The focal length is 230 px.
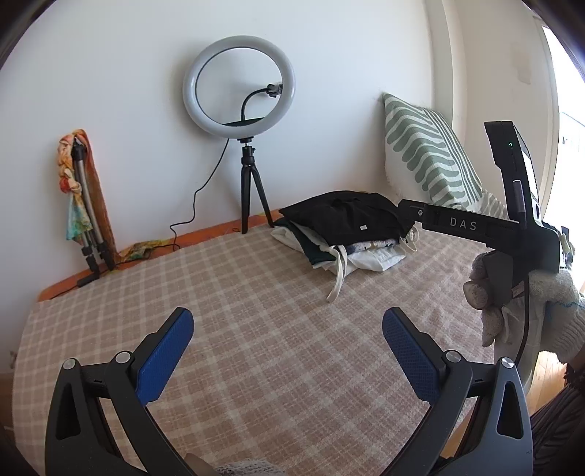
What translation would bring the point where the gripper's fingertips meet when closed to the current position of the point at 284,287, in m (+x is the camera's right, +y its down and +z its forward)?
(-0.006, 0.038, 0.234)

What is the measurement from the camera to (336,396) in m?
0.202

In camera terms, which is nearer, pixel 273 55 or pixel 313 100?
pixel 273 55

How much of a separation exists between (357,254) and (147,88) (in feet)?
1.872

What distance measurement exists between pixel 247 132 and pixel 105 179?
0.356 m

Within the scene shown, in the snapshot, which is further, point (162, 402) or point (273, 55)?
point (273, 55)

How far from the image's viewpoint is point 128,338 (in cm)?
26.1

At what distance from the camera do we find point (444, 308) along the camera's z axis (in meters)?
0.286

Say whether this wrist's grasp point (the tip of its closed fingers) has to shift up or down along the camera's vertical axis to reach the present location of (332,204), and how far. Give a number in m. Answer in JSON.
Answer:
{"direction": "up", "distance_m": 0.116}

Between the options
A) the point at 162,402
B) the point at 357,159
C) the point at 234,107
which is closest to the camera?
the point at 162,402

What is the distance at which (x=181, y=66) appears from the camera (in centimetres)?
35.6

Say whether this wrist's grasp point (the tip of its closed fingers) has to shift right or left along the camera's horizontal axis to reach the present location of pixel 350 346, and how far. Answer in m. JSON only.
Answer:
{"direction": "right", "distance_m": 0.078}

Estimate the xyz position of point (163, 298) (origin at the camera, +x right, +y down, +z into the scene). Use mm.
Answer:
(-218, 98, 342)

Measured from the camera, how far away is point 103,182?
1.235ft

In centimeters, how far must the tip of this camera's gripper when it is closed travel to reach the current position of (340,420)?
16.4

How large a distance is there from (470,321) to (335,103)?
2.259ft

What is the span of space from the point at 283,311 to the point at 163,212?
393 mm

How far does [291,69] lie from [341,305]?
18.84 inches

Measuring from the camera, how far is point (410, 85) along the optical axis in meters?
0.744

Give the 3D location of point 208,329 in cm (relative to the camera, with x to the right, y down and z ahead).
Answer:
(-11.5, 12.5, 29.5)

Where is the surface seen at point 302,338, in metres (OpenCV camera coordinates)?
(0.019, 0.125, 0.276)

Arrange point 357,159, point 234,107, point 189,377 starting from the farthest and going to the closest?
point 357,159 → point 234,107 → point 189,377

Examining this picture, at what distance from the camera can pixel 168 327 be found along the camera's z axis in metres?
0.080

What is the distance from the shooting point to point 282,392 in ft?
0.706

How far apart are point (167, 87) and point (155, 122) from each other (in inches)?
3.42

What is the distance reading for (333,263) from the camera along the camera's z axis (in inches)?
14.33
